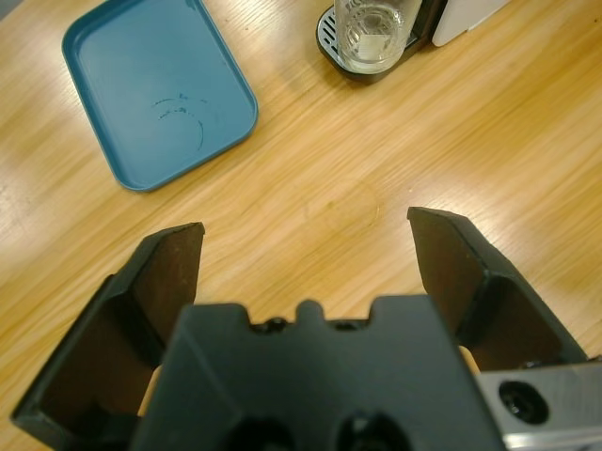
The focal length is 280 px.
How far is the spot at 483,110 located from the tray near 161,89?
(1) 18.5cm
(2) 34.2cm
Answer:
2
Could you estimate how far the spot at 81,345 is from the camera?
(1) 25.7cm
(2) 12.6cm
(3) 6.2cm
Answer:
3
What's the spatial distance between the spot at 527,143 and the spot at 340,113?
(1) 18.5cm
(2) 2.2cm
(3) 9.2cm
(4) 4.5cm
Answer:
1
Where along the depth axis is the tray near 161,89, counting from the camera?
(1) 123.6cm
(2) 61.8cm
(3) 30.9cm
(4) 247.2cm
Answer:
3
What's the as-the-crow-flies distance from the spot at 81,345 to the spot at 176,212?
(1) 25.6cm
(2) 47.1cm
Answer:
1
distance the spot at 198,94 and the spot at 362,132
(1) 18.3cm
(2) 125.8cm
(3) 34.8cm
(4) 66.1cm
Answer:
1
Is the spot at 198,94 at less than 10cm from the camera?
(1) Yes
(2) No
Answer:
2
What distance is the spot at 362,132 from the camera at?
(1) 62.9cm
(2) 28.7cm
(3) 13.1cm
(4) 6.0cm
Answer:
2
